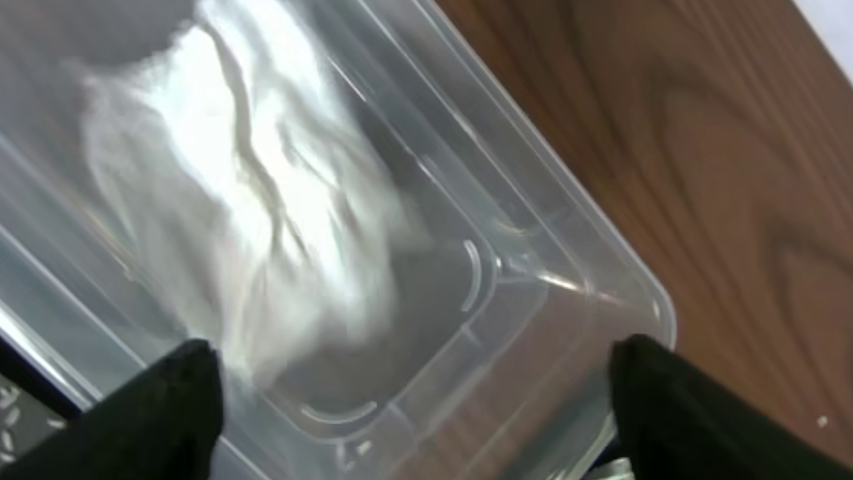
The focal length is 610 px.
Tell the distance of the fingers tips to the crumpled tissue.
approx 16.7 cm

